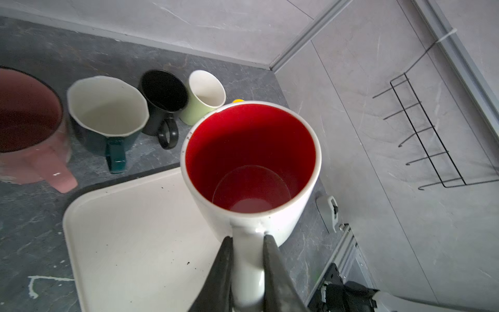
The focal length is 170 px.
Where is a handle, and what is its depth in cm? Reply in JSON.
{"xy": [115, 148], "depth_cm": 22.5}
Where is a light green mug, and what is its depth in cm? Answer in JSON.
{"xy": [205, 88], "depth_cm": 39.0}
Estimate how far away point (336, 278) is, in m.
0.549
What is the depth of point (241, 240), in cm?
8.6
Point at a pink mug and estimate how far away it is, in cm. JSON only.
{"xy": [44, 153], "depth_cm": 17.6}
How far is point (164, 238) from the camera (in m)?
0.308
